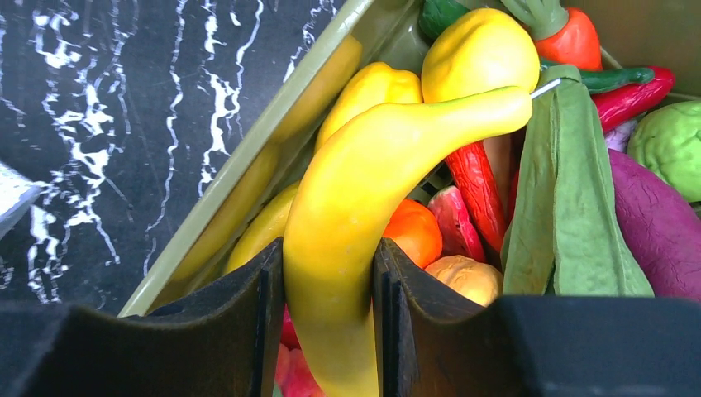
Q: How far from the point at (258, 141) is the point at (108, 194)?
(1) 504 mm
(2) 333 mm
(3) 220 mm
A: (3) 220 mm
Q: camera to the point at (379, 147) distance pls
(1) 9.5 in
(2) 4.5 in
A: (2) 4.5 in
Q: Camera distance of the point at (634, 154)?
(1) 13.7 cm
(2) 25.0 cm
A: (2) 25.0 cm
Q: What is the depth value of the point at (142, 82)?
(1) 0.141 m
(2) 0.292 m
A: (2) 0.292 m
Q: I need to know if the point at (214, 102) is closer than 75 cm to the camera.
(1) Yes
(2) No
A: (1) Yes
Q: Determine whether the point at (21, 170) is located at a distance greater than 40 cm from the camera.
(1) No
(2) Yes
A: (1) No
